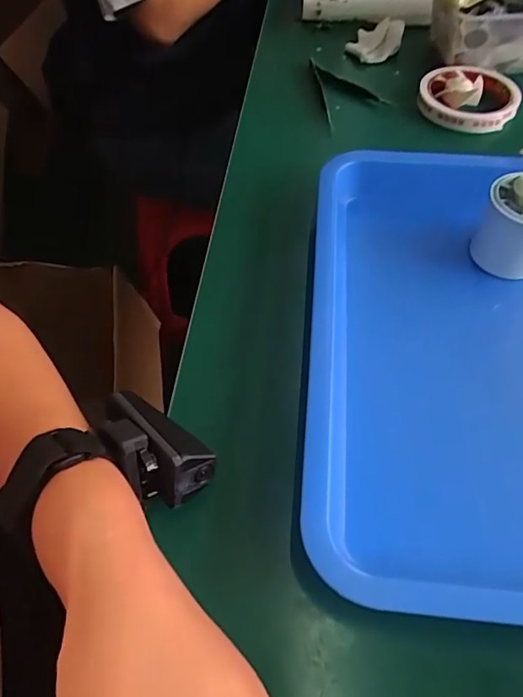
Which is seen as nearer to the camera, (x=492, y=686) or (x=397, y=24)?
(x=492, y=686)

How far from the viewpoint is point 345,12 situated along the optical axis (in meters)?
0.581

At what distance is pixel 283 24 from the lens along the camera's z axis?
0.640 metres

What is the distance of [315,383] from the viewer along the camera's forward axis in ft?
0.935

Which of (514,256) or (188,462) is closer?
(188,462)

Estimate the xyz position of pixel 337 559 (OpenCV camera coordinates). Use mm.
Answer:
(35, 97, 234)

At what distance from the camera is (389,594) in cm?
22.6

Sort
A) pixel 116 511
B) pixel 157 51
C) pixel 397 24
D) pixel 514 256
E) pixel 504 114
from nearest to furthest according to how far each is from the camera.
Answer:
pixel 116 511, pixel 514 256, pixel 504 114, pixel 397 24, pixel 157 51

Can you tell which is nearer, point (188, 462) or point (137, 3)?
point (188, 462)

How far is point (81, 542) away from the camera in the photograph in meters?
0.200

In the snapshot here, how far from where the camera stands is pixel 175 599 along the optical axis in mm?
196

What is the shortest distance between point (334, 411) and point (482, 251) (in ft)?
0.593

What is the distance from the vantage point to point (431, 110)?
47.3cm

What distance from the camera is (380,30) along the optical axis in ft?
1.832

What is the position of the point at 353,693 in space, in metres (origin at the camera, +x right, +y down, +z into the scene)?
(0.041, 0.154, 0.229)

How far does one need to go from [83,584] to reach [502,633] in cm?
19.5

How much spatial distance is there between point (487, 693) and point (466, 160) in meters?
0.349

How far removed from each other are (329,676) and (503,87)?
52.4 cm

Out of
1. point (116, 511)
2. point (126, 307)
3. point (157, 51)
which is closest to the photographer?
point (116, 511)

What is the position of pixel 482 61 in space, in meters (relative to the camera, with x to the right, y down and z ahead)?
(0.222, -0.289, 0.515)

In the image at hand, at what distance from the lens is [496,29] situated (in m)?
0.486

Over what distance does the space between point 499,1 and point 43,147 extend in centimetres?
89.2
